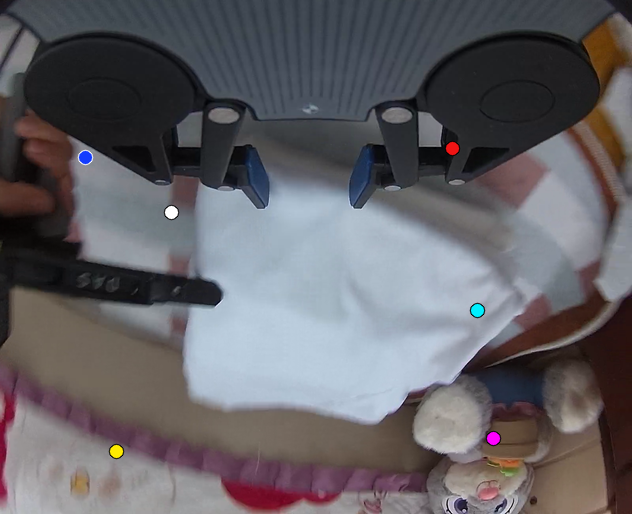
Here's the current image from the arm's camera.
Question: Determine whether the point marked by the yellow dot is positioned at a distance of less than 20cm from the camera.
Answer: no

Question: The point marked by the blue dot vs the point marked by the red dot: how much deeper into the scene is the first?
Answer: ~13.8cm

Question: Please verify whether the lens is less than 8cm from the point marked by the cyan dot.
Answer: no

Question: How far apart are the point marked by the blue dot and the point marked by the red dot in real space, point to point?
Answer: ~30.5cm

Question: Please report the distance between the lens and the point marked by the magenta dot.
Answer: ~31.1cm

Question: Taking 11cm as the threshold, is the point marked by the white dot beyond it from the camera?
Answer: yes

